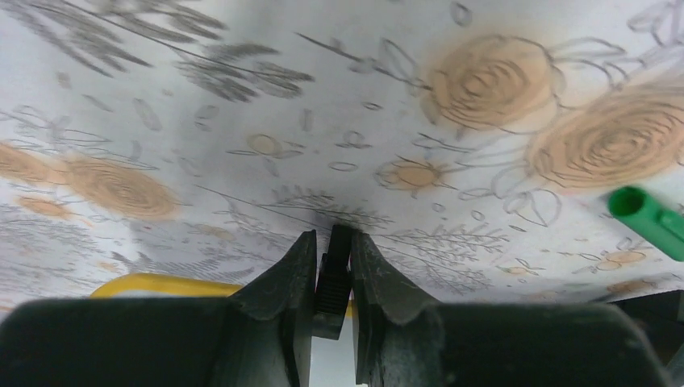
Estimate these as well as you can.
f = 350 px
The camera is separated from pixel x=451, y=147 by 4 inches.
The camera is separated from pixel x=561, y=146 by 4 inches.
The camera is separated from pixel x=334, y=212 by 5 inches.
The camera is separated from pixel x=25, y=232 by 8 inches.
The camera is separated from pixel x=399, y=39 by 3 inches.
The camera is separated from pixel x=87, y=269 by 10 inches.
